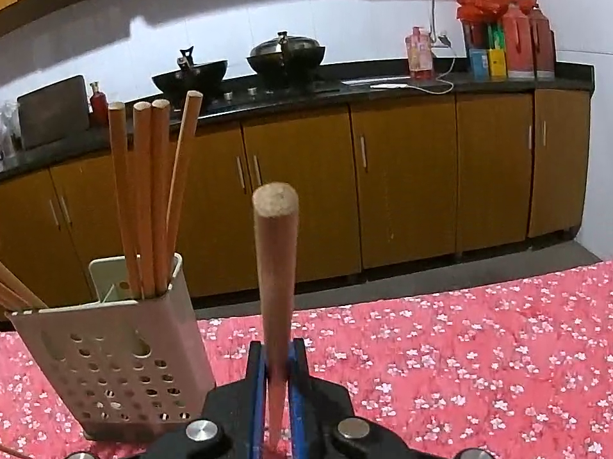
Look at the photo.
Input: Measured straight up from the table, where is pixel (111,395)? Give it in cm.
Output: 5.4 cm.
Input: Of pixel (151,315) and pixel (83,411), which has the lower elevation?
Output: Pixel (83,411).
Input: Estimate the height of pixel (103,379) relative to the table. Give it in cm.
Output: 7.3 cm.
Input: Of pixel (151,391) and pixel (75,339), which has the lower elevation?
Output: Pixel (151,391).
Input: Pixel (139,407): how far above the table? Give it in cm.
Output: 4.2 cm.
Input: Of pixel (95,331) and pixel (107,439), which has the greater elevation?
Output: Pixel (95,331).
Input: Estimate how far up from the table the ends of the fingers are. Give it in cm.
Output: 16.0 cm.
